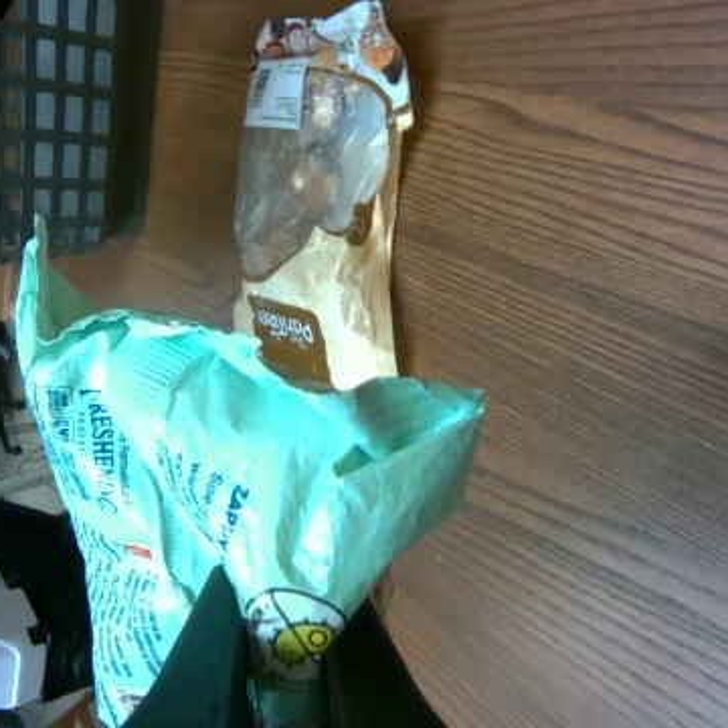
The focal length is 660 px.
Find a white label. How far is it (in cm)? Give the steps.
Location: (278, 77)
Endpoints: (272, 125), (280, 59)
Size in pixels = √((280 − 272)² + (125 − 59)²) = 66 px
Physical size ≈ 3.7 cm
Distance from the camera = focal length × physical size ÷ size in pixels = 660 × 3.7 ÷ 66 = 37.0 cm
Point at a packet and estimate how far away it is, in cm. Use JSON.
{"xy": [326, 118], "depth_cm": 37.1}
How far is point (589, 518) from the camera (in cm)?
29.5
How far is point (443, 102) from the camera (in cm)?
33.3
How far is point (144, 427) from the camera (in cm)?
10.0
